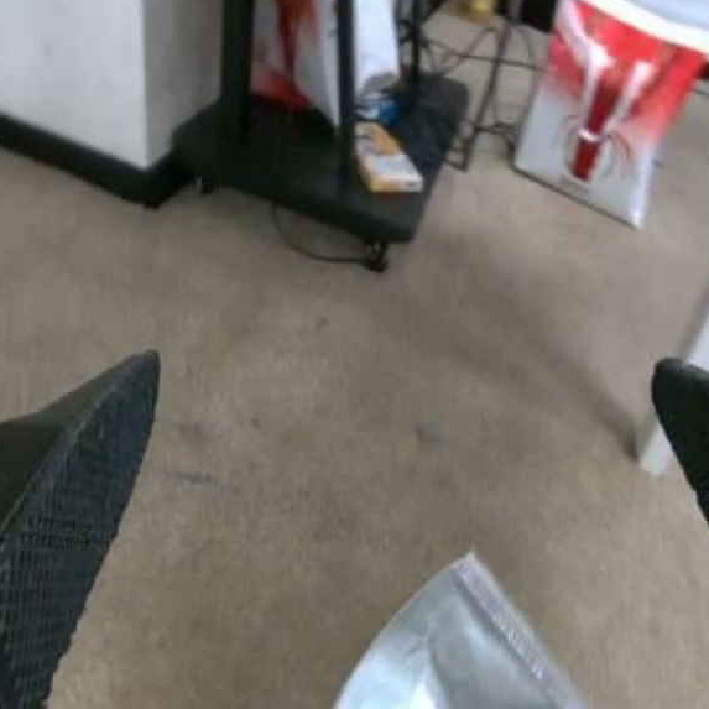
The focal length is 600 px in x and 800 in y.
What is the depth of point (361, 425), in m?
0.753
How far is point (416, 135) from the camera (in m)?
1.169
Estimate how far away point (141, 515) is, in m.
0.604
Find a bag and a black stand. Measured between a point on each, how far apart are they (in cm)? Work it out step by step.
Bag: pixel (620, 72), depth ≈ 120.7 cm
Black stand: pixel (265, 149), depth ≈ 103.1 cm
Gap in the image plane ≈ 70.8 cm
Depth gap = 120.7 - 103.1 = 17.6 cm
Total distance = √(gap in the image plane² + depth gap²) = √(70.8² + 17.6²) = 73.0 cm
